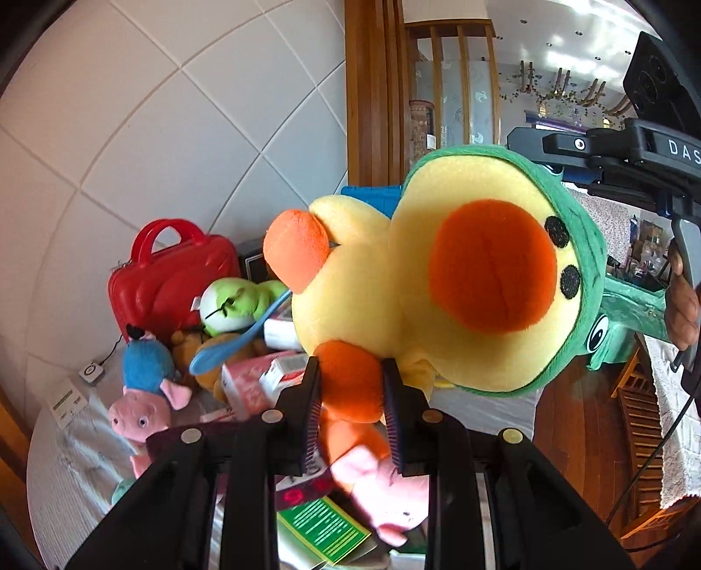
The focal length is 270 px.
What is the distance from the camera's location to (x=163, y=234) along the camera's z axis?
0.59 m

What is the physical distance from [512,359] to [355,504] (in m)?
0.24

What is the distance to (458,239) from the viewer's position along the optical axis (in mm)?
94

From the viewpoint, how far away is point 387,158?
115.1 centimetres

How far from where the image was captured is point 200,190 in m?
0.64

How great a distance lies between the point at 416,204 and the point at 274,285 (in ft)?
1.45

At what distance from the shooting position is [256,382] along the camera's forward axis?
31.7cm

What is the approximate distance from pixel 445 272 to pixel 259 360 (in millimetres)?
320

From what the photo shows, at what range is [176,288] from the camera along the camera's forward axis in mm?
417

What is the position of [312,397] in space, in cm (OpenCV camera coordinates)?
(-1.3, 3.6, 9.2)

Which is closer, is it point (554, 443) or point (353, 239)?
point (353, 239)

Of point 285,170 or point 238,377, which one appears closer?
point 238,377

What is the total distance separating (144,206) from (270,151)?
0.47 metres

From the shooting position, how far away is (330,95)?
92.4cm

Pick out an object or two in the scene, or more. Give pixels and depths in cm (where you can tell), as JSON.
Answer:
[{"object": "pink pig plush", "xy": [140, 412], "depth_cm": 28.2}, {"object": "table", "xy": [66, 491]}, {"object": "red case", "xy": [171, 281], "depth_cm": 41.2}, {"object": "duck plush", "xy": [438, 281], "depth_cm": 10.2}]

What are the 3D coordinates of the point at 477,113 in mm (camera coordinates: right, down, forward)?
(886, -1264, 1384)

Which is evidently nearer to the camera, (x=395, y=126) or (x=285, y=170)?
(x=285, y=170)

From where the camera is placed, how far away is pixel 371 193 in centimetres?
63.5
